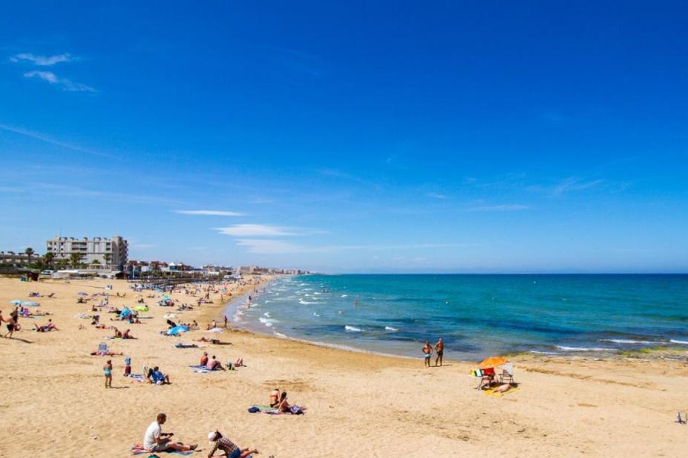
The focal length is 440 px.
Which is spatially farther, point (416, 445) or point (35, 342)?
point (35, 342)

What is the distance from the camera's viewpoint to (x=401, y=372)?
2220 cm

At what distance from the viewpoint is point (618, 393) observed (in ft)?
57.7

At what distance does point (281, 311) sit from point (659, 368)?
43336 millimetres

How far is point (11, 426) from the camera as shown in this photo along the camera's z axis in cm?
1073

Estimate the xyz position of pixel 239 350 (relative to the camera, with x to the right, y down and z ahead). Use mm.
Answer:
(-6487, 7668, 27233)

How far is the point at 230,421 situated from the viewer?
12514mm

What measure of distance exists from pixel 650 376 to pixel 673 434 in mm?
11324

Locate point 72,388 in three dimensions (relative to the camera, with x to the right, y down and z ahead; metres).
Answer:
(-9.05, 5.39, 14.66)

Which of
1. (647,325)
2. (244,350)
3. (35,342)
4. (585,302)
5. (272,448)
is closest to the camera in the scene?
(272,448)

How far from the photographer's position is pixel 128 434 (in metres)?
10.8

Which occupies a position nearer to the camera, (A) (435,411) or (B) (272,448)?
(B) (272,448)

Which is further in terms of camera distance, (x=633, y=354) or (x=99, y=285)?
(x=99, y=285)

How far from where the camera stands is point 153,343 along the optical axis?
2666 cm

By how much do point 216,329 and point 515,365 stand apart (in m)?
19.5

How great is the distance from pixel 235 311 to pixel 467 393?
43.4m

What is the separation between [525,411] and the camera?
48.8ft

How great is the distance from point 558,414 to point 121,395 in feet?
48.1

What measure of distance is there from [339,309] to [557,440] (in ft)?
169

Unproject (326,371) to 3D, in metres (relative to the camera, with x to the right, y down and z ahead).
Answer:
(-0.85, 7.32, 21.97)

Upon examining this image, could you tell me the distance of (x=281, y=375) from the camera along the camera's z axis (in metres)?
20.0

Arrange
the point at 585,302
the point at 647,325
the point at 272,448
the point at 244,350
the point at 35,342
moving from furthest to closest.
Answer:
the point at 585,302, the point at 647,325, the point at 244,350, the point at 35,342, the point at 272,448

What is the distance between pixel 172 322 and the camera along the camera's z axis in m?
33.4
